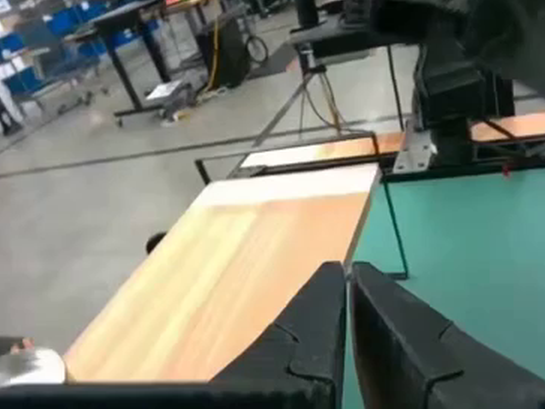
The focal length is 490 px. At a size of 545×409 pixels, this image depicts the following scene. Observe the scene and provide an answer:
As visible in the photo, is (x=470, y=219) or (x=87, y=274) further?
(x=87, y=274)

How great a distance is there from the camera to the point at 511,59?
24.4cm

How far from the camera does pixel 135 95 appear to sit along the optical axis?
179.00 inches

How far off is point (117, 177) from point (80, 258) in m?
0.990

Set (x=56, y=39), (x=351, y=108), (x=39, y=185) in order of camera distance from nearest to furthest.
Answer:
(x=351, y=108) → (x=39, y=185) → (x=56, y=39)

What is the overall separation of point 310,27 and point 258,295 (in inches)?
35.45

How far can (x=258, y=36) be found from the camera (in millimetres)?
4861

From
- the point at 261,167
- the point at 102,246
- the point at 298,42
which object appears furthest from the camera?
the point at 102,246

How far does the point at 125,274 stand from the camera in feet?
7.850

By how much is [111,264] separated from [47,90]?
3906 mm

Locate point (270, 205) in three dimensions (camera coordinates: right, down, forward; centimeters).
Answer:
(-0.1, 0.1, 46.6)

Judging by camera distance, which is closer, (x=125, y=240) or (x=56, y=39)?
(x=125, y=240)

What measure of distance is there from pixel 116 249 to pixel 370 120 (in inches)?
63.23

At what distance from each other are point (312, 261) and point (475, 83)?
37.2cm

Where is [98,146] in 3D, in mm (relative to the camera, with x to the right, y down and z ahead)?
(-1523, -513, 4343)

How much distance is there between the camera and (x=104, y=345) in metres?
0.366

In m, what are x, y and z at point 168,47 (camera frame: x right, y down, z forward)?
(-1.072, -1.631, 5.076)

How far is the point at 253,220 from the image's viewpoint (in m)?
0.451

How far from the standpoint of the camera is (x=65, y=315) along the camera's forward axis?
2.274 metres

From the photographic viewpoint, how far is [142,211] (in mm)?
2927

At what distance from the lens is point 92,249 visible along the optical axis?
2.742 metres

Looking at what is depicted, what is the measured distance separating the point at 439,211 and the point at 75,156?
416.4cm
